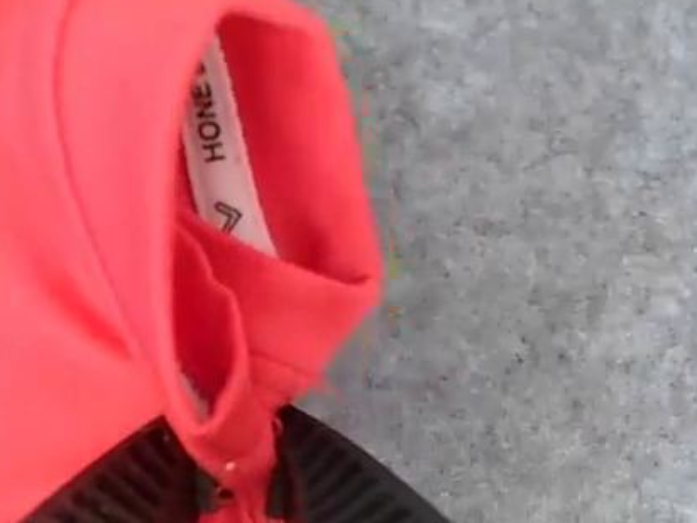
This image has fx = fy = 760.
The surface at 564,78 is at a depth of 16.3 cm.
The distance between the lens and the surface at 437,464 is 16.5 cm.
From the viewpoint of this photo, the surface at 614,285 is 17.1 cm away.
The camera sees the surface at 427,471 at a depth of 16.5 cm.
